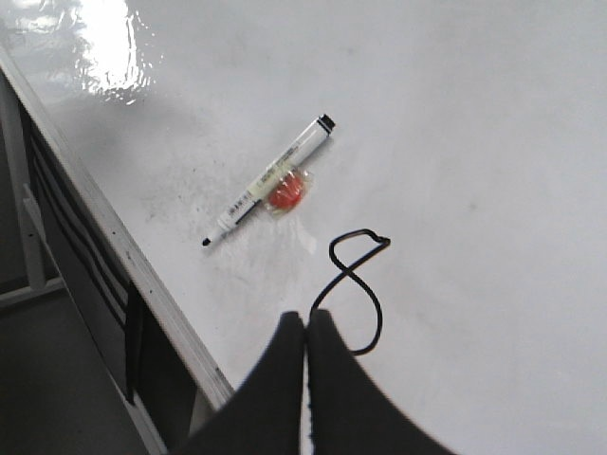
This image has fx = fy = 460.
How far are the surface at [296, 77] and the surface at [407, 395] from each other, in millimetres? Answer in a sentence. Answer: The vector from the surface at [296, 77] to the surface at [407, 395] has a length of 262 millimetres.
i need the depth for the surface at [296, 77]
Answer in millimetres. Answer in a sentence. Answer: The surface at [296, 77] lies at roughly 393 millimetres from the camera.
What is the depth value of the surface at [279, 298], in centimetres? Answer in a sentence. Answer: In camera coordinates, the surface at [279, 298] has a depth of 33.7 centimetres.
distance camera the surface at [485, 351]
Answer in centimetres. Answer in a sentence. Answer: The surface at [485, 351] sits 26.9 centimetres from the camera.
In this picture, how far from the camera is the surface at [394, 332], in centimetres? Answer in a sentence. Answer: From where the picture was taken, the surface at [394, 332] is about 29.5 centimetres away.
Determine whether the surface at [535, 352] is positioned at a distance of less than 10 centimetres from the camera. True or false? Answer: False
